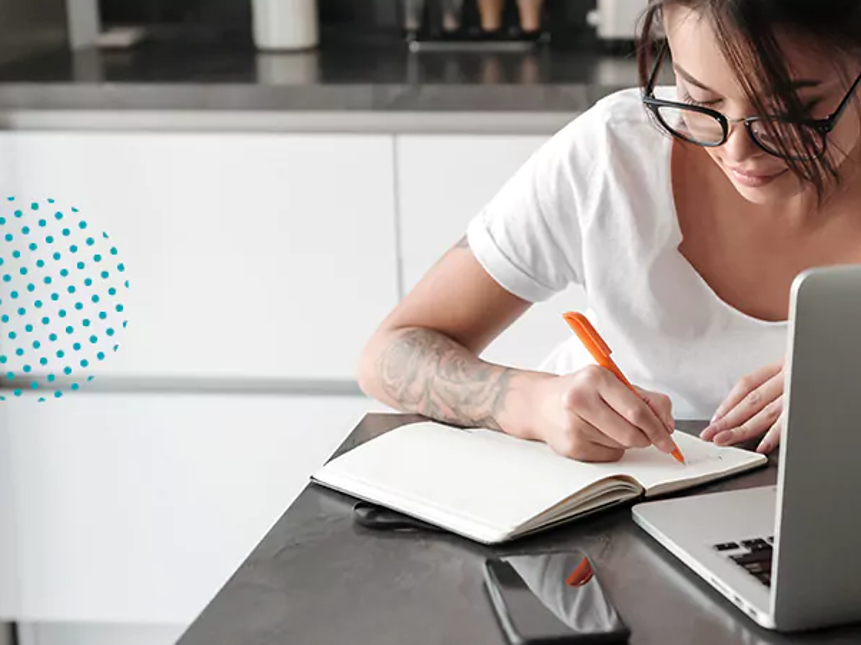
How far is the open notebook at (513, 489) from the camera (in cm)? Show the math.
Edge pixels: (349, 449), (761, 466)
True span ≈ 30.7 cm
Apparent span = sqrt((761 - 349)^2 + (466 - 449)^2) = 412 px
Focal length ≈ 1410 px
Distance = focal length * true span / apparent span = 1410 * 30.7 / 412 = 105.1 cm
